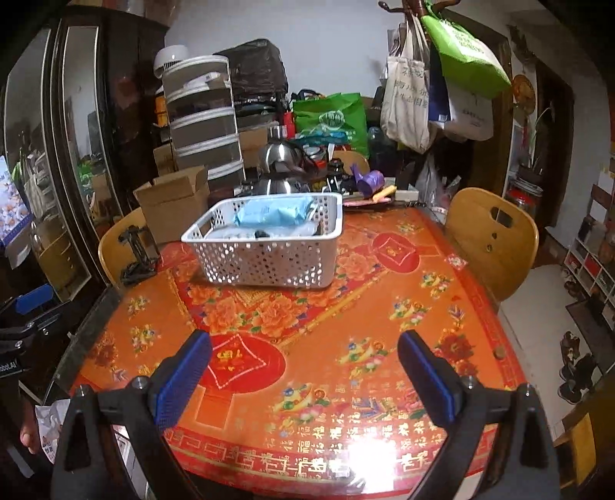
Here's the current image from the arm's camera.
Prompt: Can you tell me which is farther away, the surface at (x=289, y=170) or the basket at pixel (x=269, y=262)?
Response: The farther one is the surface at (x=289, y=170).

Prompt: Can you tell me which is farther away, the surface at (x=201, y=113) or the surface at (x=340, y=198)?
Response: The farther one is the surface at (x=201, y=113).

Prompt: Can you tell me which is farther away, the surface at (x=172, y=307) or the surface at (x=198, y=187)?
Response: The farther one is the surface at (x=198, y=187).

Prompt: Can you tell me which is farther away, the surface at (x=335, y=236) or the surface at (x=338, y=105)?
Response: The farther one is the surface at (x=338, y=105).

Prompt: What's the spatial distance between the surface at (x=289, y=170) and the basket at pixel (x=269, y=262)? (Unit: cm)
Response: 29.9 cm

